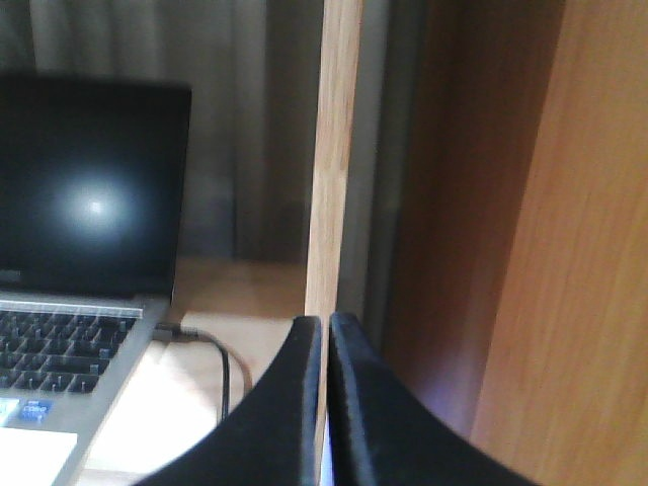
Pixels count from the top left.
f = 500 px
Q: What's the camera depth reading for the point at 573,216, in mm? Reply in plain English.
A: Maybe 306 mm.
Q: Determine the distance from the reddish-brown panel at 567,252 to the point at 565,60. In mm, please. Reply in plain English.
A: approx 128 mm
Q: Next, the distance between the point at 573,216 and the point at 613,469. In mm, please. Reply in plain English.
A: Somewhere around 151 mm.
Q: Does the reddish-brown panel at 567,252 fall at a range of less than 200 mm from the camera? Yes or no?
A: no
Q: From where this photo was taken, how far away is the point at 613,469, in mm? Reply in plain English.
A: Roughly 297 mm from the viewpoint.
Q: The point at 598,341 is how far from the camera, in mm? Reply in plain English.
A: About 301 mm from the camera.
Q: From the camera's viewpoint, is the point at 263,89 closer in than the point at 94,302? Yes or no?
A: no
